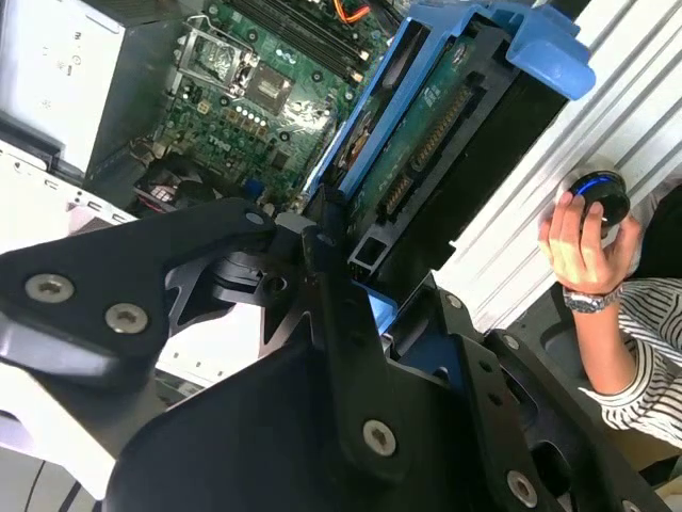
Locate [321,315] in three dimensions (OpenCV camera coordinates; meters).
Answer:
(-0.003, 0.012, 0.084)

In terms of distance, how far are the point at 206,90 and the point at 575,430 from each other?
18.26 inches

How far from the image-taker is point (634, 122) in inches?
18.27

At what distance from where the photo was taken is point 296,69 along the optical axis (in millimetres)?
439

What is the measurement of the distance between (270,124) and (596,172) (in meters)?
0.372

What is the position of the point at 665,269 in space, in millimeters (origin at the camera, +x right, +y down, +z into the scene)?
(582, 27, 745)

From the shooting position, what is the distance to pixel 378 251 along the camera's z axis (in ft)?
0.410

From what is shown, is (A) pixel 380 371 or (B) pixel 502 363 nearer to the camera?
(A) pixel 380 371

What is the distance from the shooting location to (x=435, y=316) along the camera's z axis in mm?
118

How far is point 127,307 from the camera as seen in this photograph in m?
0.068

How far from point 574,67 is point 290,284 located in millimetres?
84

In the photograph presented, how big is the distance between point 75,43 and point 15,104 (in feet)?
0.255

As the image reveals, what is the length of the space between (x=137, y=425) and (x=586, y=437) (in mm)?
88

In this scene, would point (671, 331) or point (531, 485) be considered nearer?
point (531, 485)

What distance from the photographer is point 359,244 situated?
124 mm

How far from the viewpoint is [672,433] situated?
63.4cm

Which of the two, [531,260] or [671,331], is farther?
[671,331]

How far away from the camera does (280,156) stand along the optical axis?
0.489m

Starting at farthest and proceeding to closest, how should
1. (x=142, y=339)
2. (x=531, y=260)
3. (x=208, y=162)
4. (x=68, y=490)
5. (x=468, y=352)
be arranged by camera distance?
(x=68, y=490), (x=531, y=260), (x=208, y=162), (x=468, y=352), (x=142, y=339)

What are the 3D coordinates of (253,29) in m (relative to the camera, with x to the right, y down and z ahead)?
(-0.086, -0.225, 0.420)

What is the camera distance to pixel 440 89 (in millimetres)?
111

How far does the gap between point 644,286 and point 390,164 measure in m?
0.844

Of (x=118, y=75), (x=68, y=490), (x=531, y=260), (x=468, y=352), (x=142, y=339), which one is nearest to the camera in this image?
(x=142, y=339)
